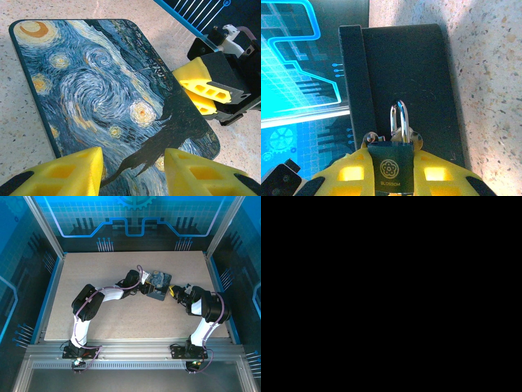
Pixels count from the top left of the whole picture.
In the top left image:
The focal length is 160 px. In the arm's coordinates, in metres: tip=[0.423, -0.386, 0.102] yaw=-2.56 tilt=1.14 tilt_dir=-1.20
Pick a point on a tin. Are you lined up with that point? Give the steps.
Tin: at (106, 90)
Spot straight below the gripper: (123, 162)
Offset right in the picture ≈ -0.018 m
Offset up in the picture ≈ 0.053 m
Picture right, in the arm's axes = (cos(yaw), sin(yaw)) = (cos(-2.56), sin(-2.56)) = (-0.836, -0.549)
Picture up, in the arm's axes = (-sin(yaw), cos(yaw)) = (0.549, -0.836)
Move = offset right · picture right + offset up · picture up = -0.018 · (-0.836, -0.549) + 0.053 · (0.549, -0.836) = (0.044, -0.034) m
Target = tip + move = (0.423, -0.386) + (0.044, -0.034) = (0.467, -0.420) m
Distance to move = √(0.044² + (-0.034)²) = 0.056 m
Lined up (within 0.02 m)? 0.056 ≥ 0.02, so no
